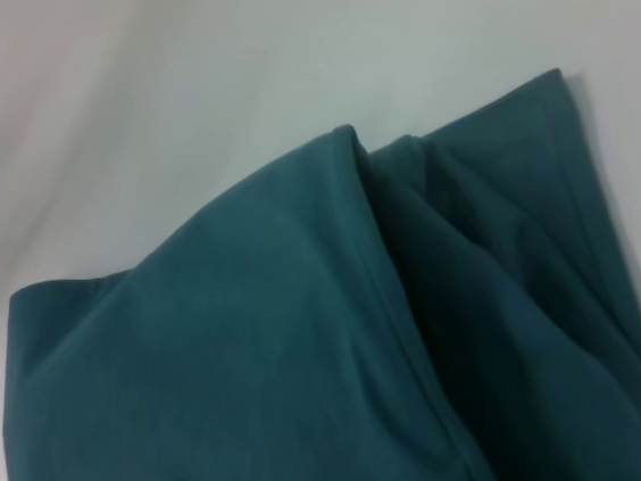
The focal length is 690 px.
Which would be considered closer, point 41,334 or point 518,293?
point 518,293

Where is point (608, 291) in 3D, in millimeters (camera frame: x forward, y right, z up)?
(230, 96, -17)

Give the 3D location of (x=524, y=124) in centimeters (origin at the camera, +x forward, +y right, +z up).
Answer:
(26.5, 7.8, 4.4)

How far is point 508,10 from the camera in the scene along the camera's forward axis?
0.30 metres

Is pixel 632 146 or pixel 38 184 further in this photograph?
pixel 38 184

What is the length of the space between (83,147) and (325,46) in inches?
7.55

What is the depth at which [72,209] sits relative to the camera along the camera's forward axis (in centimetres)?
43.7

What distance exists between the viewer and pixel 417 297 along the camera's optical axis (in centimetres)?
24.9

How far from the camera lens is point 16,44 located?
1.906 feet

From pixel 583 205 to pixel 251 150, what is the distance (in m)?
0.17

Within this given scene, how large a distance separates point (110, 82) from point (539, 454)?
0.37 m

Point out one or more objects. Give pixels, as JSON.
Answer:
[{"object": "blue shirt", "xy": [330, 351]}]

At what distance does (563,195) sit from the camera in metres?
0.25

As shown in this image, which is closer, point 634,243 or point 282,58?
point 634,243

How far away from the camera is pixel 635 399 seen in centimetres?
21.3

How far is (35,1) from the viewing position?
58.9cm

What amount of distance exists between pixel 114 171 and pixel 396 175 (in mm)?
221

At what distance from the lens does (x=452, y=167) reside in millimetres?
268
